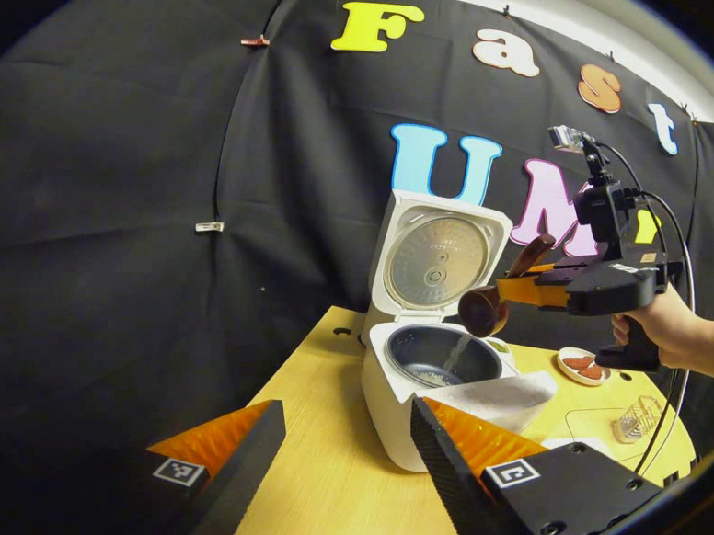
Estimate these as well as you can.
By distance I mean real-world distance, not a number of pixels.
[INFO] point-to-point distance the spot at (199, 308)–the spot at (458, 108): 1.050 m.
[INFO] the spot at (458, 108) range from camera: 0.712 m.
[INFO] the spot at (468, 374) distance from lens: 0.480 m.
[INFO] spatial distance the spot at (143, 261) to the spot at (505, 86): 1.168 m.
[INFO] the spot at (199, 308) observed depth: 0.821 m.
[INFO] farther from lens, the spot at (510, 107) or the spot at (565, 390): The spot at (510, 107).
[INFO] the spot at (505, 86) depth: 0.659 m.
